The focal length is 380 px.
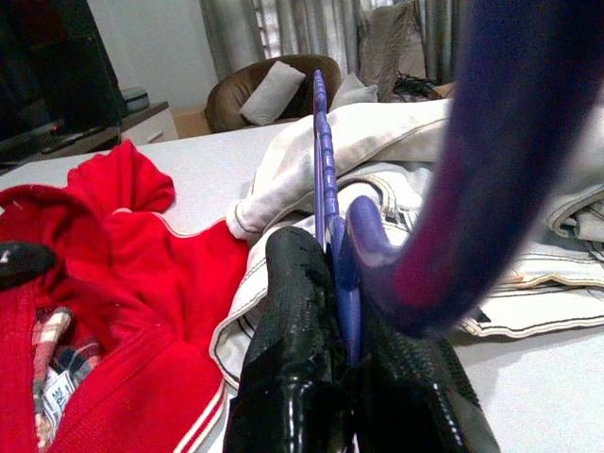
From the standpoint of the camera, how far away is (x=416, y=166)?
270 mm

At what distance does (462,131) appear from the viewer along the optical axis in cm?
7.1

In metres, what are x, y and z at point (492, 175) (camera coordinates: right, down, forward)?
(0.034, -0.009, 0.069)

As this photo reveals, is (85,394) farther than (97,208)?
No

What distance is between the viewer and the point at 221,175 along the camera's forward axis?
1.737 ft

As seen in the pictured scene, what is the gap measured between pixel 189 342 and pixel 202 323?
2.0 centimetres

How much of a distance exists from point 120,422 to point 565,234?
26.7 cm

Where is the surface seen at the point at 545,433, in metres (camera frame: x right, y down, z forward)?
(0.102, 0.088, 0.162)

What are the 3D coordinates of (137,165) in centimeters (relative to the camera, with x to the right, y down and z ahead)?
(-20.5, -7.2, 46.9)

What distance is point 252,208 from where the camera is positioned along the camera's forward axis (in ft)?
1.028

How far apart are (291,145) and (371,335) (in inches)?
10.95

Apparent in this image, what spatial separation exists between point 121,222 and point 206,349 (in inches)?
6.44

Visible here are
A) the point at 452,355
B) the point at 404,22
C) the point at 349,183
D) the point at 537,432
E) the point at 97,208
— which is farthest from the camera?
the point at 404,22

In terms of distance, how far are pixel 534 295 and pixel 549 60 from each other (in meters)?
0.186

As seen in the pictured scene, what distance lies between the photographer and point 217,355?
0.693ft

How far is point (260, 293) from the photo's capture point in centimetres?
19.4

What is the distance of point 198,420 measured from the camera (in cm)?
19.0

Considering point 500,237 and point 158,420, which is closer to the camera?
point 500,237

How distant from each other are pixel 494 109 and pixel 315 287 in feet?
0.149

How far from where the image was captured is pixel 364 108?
1.015ft

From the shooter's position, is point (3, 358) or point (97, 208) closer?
point (3, 358)

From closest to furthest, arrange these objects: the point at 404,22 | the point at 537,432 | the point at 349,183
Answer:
1. the point at 537,432
2. the point at 349,183
3. the point at 404,22

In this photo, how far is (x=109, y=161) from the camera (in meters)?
0.454
